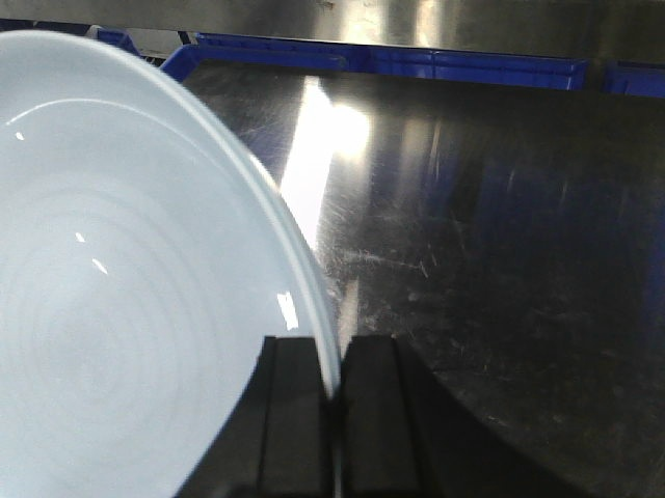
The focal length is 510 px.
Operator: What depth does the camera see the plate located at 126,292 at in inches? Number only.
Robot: 5.8
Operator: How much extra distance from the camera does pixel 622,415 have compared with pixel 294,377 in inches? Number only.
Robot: 8.3
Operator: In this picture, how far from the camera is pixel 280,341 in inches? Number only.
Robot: 4.2
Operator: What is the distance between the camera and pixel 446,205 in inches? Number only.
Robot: 17.4
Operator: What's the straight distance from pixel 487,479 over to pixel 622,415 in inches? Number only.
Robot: 11.6
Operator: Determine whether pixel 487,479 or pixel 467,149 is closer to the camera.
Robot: pixel 487,479
